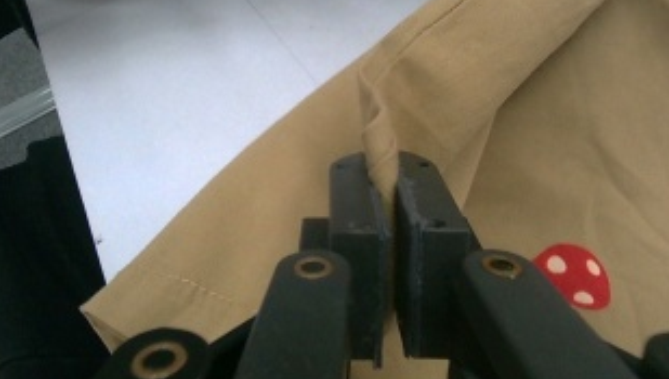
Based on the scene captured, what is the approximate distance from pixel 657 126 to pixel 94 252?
306 mm

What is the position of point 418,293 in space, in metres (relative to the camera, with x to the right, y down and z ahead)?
(0.014, 0.017, 0.078)

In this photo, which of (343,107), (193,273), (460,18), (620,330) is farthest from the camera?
(343,107)

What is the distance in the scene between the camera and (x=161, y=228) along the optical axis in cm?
18.4

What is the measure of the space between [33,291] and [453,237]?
0.286 m

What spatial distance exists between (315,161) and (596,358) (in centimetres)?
14.1

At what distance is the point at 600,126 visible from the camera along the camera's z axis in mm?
169

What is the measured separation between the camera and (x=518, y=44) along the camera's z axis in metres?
0.150

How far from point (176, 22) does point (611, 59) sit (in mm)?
206

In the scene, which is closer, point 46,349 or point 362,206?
point 362,206

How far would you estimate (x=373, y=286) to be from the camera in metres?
0.080

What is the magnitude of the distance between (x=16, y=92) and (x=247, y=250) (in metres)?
1.315

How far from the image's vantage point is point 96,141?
8.34 inches

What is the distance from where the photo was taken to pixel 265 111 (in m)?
0.205

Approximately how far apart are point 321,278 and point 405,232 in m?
0.020

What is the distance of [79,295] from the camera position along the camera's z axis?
0.283m

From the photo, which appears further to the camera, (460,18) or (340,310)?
(460,18)

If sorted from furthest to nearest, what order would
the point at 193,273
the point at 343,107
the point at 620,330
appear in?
the point at 343,107, the point at 193,273, the point at 620,330

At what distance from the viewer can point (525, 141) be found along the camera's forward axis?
0.170m

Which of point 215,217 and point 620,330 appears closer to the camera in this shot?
point 620,330

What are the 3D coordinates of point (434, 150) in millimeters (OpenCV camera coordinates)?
(28, -11, 131)

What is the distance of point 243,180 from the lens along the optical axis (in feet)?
0.604

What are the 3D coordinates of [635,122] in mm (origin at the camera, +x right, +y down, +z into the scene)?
(109, -24, 168)
